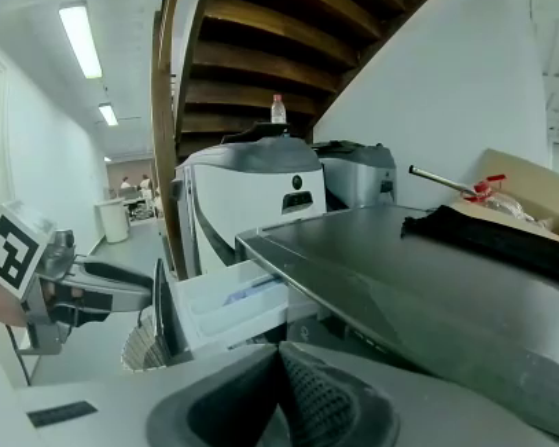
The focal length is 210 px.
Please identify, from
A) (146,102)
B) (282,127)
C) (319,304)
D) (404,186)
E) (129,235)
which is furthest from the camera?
(129,235)

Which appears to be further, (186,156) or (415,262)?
(186,156)

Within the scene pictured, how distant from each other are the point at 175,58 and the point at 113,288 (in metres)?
1.804

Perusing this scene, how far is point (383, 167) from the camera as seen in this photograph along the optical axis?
1.107 meters

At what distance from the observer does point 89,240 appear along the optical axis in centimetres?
277.7

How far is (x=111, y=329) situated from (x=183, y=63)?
6.240 ft

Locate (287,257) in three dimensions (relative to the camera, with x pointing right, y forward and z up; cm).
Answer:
(1.1, 27.7, -4.6)

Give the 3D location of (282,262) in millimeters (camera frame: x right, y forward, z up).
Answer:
(3, 267, -50)

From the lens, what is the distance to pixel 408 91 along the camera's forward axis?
1.152 meters

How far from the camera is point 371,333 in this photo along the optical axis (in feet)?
0.444

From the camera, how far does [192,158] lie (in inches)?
31.24

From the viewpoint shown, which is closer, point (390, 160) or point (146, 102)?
point (390, 160)

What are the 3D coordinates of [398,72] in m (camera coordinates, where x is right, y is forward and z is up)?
(0.806, 1.151, 1.054)

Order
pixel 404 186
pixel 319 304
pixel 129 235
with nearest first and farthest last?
pixel 319 304 → pixel 404 186 → pixel 129 235

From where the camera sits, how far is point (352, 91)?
4.813ft

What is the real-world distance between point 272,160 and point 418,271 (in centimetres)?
56.4

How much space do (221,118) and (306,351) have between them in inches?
69.18

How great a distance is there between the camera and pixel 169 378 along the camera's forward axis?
61 millimetres

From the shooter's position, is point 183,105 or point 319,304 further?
point 183,105

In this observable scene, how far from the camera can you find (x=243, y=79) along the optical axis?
125.3 centimetres

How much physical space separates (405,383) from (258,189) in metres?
0.638

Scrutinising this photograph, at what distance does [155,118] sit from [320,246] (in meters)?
1.562

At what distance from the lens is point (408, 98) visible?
3.824 feet
